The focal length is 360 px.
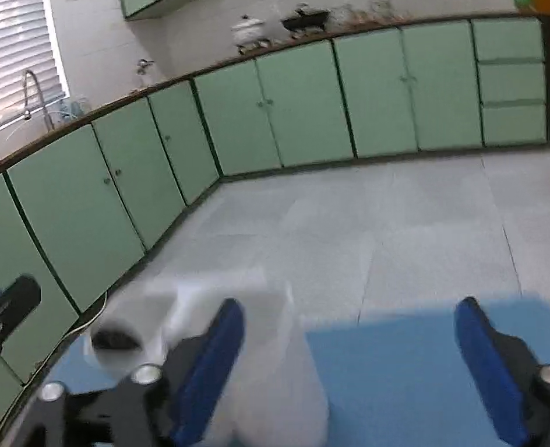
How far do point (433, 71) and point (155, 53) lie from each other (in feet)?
6.793

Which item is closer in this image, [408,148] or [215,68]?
[408,148]

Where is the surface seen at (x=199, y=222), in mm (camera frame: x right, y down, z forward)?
(-424, -2, 1973)

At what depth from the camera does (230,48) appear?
2445 mm

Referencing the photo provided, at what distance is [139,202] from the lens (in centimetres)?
171.5

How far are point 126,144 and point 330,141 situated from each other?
112.8 centimetres

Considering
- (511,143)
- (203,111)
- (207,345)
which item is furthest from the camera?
(203,111)

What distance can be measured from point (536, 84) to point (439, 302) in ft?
4.326

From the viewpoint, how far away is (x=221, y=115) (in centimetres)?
218.0

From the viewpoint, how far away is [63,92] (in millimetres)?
1808

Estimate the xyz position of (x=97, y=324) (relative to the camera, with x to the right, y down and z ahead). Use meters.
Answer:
(-0.132, 0.071, 0.229)

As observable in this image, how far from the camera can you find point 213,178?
7.651 ft

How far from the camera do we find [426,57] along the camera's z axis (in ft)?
5.053

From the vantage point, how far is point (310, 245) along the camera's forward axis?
1.436m

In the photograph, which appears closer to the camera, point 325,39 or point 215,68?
point 325,39

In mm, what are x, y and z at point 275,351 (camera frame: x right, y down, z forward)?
(-2, 67, 179)

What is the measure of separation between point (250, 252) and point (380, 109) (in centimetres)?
101.7

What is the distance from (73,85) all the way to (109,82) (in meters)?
0.304

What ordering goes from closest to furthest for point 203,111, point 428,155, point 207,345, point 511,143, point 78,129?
point 207,345, point 78,129, point 511,143, point 428,155, point 203,111

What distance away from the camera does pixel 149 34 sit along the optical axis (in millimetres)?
2410

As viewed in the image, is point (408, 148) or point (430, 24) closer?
point (430, 24)

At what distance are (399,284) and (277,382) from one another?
0.977m

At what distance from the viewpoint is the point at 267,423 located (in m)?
0.209
